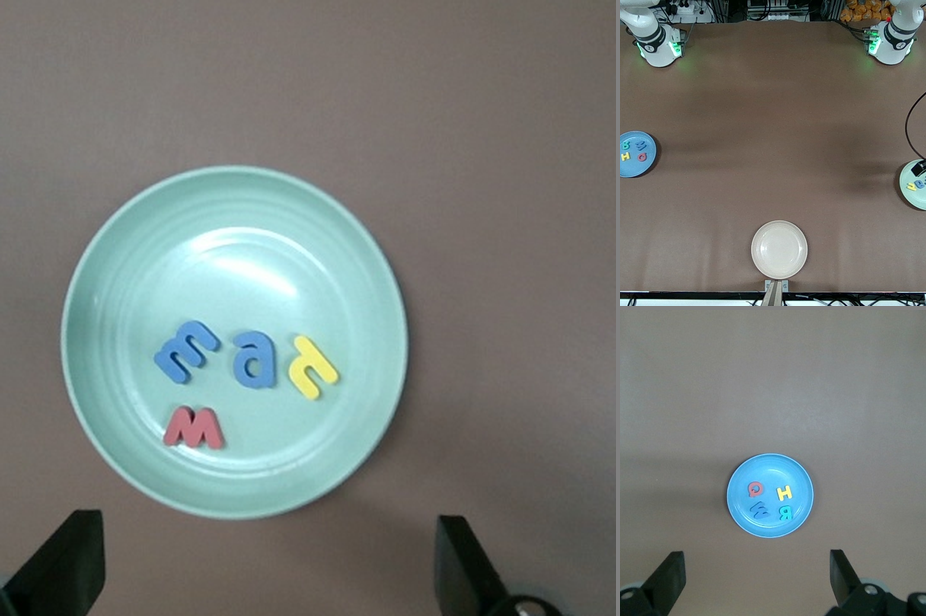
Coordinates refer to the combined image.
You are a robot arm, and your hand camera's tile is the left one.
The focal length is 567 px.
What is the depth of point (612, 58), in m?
0.32
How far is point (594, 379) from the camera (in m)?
0.32
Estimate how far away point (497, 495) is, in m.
0.33
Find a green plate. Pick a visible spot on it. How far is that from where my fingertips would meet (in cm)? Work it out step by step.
Where the fingertips would meet: pixel (270, 543), depth ≈ 16.4 cm
Green plate: pixel (258, 249), depth ≈ 34.0 cm
Ahead = object depth − fingertip depth = 34.0 − 16.4 = 17.6 cm
Right of the fingertips ≈ -1.8 cm
Down from the fingertips ≈ -11.0 cm
Total distance = √(ahead² + right² + down²) = √(17.6² + (-1.8)² + (-11.0)²) = 20.8 cm
